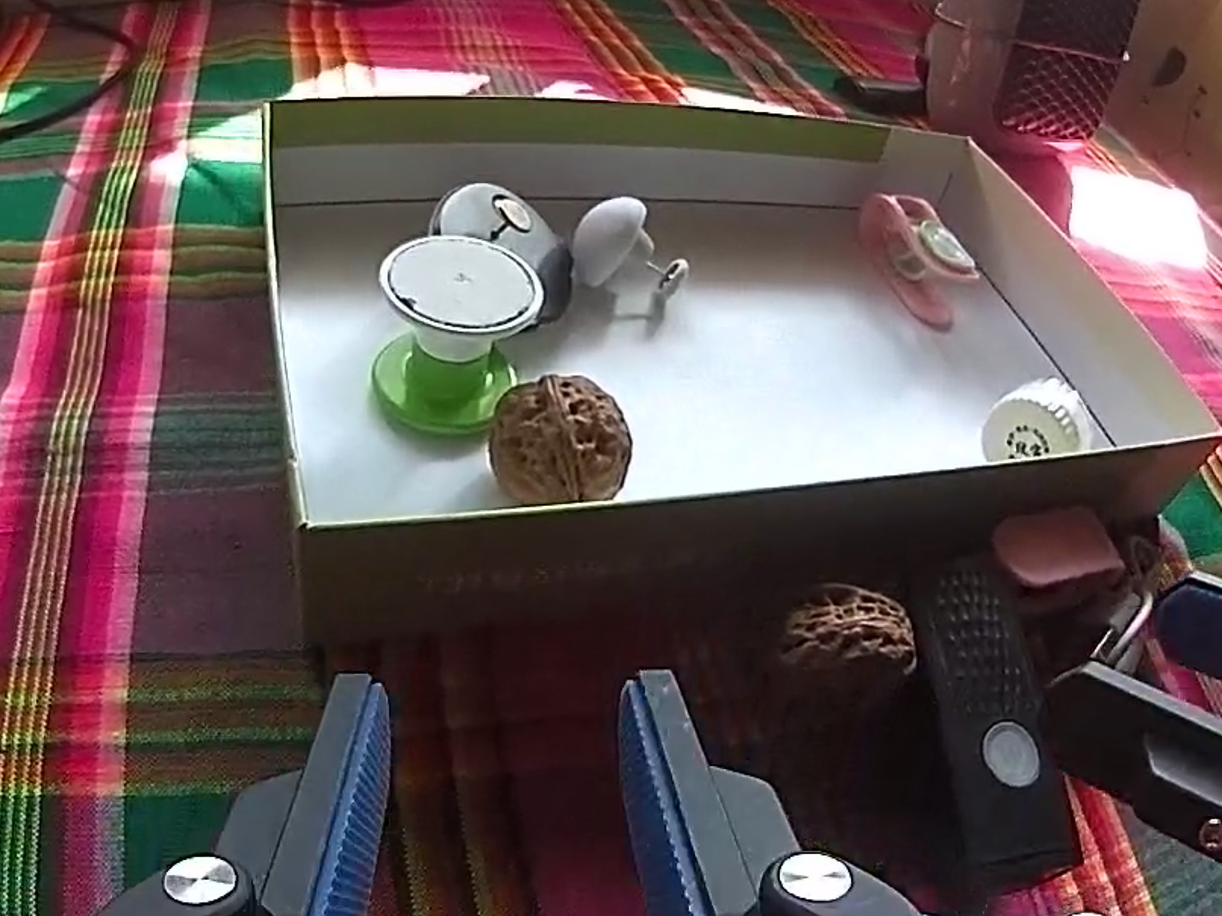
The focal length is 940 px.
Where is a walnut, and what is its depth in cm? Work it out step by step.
Position in the image: (561, 441)
Edge pixels: (487, 444), (631, 432)
Span in the image = sqrt((631 - 487)^2 + (444 - 432)^2) = 144 px
True span: about 2.8 cm
Depth = focal length * true span / span in the image = 940 * 2.8 / 144 = 18.3 cm
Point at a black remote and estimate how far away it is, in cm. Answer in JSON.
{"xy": [992, 721], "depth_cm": 14.9}
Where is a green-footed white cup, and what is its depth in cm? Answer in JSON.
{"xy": [447, 327], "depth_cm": 18.1}
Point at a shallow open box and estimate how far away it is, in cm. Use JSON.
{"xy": [333, 562], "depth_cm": 14.8}
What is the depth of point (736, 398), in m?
0.228
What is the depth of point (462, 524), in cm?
14.7
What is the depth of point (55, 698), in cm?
15.2
